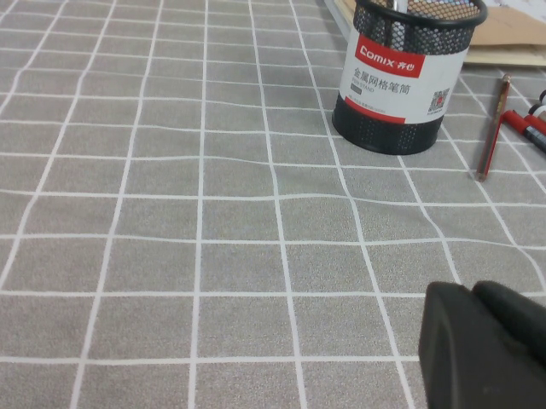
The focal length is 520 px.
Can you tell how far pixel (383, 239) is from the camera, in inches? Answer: Approx. 11.8 in.
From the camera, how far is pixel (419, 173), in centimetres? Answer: Approx. 35.6 cm.
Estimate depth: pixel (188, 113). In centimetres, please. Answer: Approx. 40.6 cm.
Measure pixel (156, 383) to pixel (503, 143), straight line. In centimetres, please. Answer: Approx. 30.3 cm.
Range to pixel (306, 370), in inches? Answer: Approx. 9.2 in.
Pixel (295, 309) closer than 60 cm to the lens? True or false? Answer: True.
